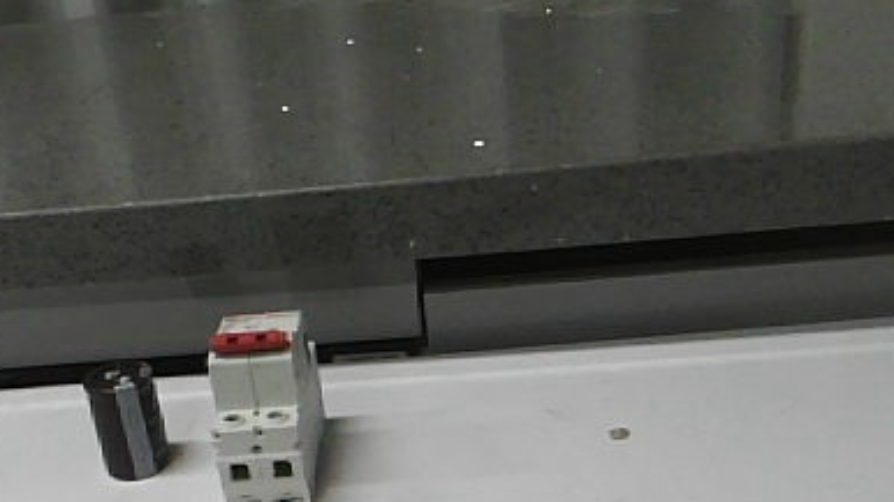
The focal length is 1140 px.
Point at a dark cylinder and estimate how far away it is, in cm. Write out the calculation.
Pixel: (119, 389)
Endpoints: (114, 363), (140, 478)
Size in the image = sqrt((140 - 114)**2 + (478 - 363)**2) = 118 px
Real size ~ 5.2 cm
Depth = focal length * real size / size in the image = 1140 * 5.2 / 118 = 50.2 cm
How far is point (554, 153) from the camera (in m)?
0.529
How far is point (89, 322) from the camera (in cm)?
59.0
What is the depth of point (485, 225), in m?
0.528
